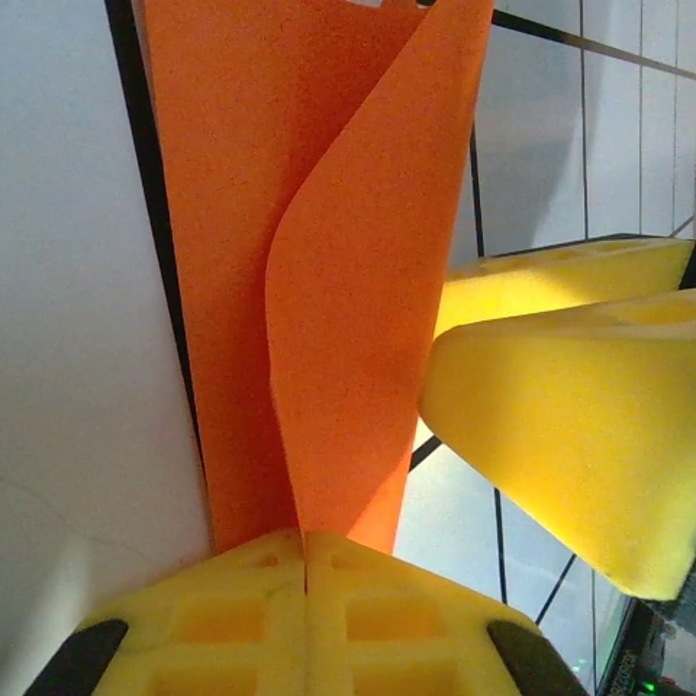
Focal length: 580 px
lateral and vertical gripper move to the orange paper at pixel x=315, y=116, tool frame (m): right: 0.002, up: 0.065
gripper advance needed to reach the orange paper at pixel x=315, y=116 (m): 0.032
